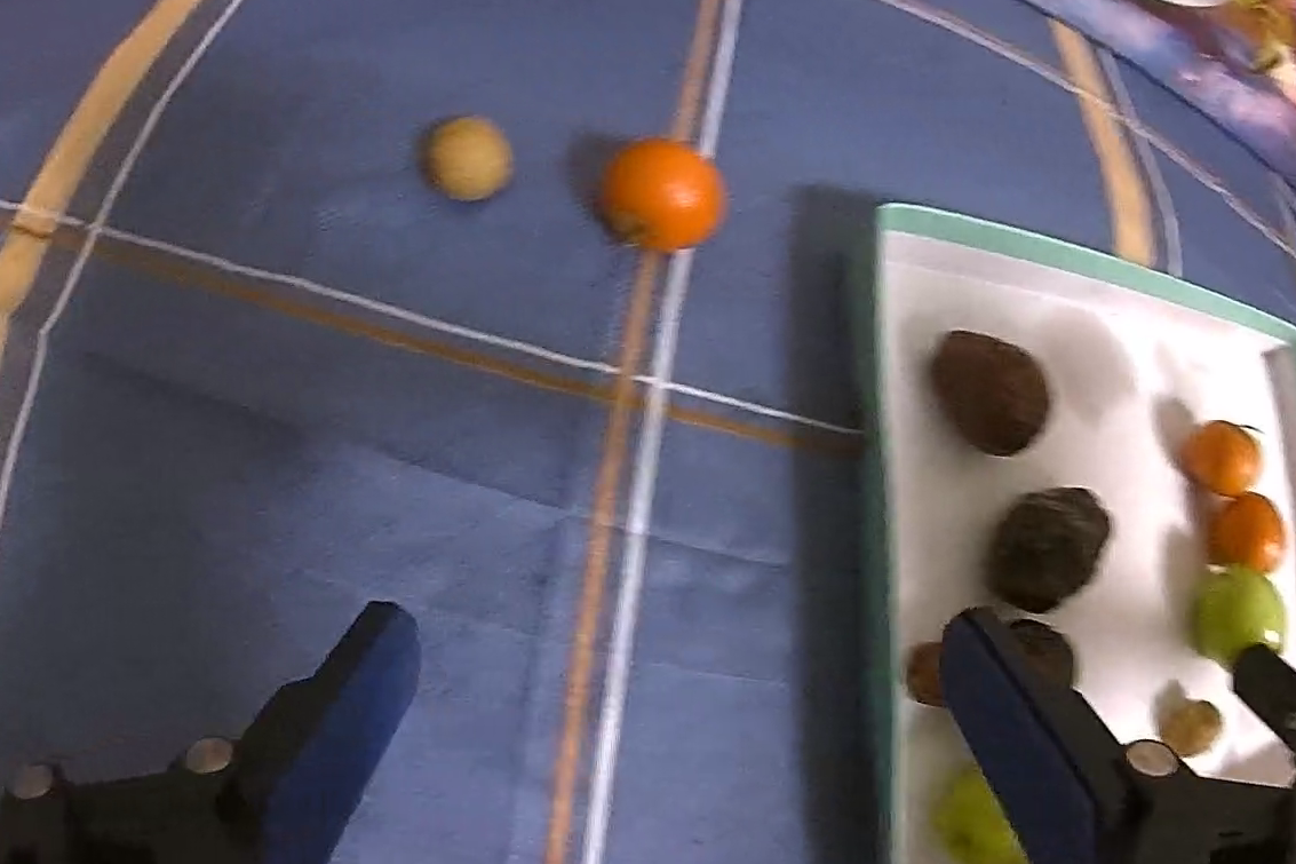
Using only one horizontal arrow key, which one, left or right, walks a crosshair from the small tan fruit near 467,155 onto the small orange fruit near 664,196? right
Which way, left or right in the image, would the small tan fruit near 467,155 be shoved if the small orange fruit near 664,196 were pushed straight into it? left
